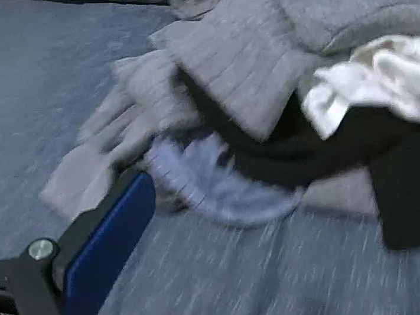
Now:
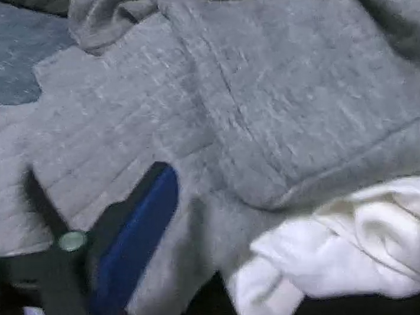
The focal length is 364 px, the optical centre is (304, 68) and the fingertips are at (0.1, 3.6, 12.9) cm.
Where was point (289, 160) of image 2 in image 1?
[331, 23]
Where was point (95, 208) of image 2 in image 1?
[227, 72]
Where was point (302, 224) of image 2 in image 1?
[343, 64]
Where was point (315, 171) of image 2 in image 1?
[344, 26]
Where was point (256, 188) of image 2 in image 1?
[316, 39]
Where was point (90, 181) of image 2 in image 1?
[223, 58]
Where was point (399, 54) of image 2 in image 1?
out of view
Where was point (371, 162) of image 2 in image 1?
[372, 21]
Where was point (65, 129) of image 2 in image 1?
[201, 39]
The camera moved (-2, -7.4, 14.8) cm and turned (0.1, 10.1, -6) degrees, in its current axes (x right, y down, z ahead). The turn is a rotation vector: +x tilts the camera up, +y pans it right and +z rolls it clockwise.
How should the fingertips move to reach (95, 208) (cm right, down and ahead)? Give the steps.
In image 1: (227, 72)
Lens distortion: too large to triangulate
Estimated depth ≈ 15.1 cm
Right of the camera ≈ -10.5 cm
Down from the camera ≈ 7.1 cm
Offset = (right, down, depth) - fingertips = (-10.5, 7.1, 15.1) - (0.1, 3.6, 12.9) = (-10.6, 3.5, 2.2) cm
Between the fingers? no
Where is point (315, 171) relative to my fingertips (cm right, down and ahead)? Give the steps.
In image 1: (344, 26)
Lens distortion: small
Without the rotation = (344, 26) rotated by (-0.1, -10.1, 6) degrees = (284, 28)
Shift in y = 28 - 171 = -143 px
Pixels from centre = 28 - 68 = -40 px
Depth = (focal length · move down - pixels from centre · move ahead) / shift = (364 · (-7.4) - (-40) · 14.8) / (-143) = (-2693.6 - (-592)) / (-143) = -2101.6 / (-143) = 14.7 cm
Right of the camera ≈ 0.5 cm
Down from the camera ≈ 4.3 cm
Offset = (right, down, depth) - fingertips = (0.5, 4.3, 14.7) - (0.1, 3.6, 12.9) = (0.4, 0.7, 1.8) cm
Between the fingers? no
